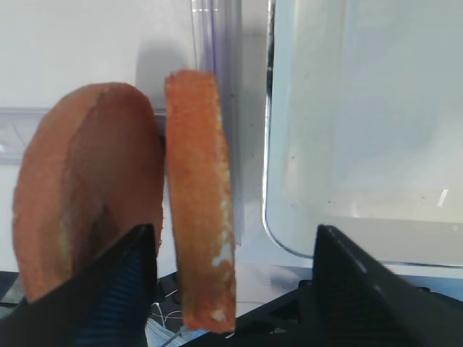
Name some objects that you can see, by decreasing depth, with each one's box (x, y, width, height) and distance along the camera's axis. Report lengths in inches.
1. clear plastic tray: [263, 0, 200, 267], 6.8 in
2. clear plastic tray: [0, 0, 242, 242], 6.7 in
3. orange curved object: [13, 83, 151, 218], 4.4 in
4. orange curved object: [165, 71, 71, 262], 3.6 in

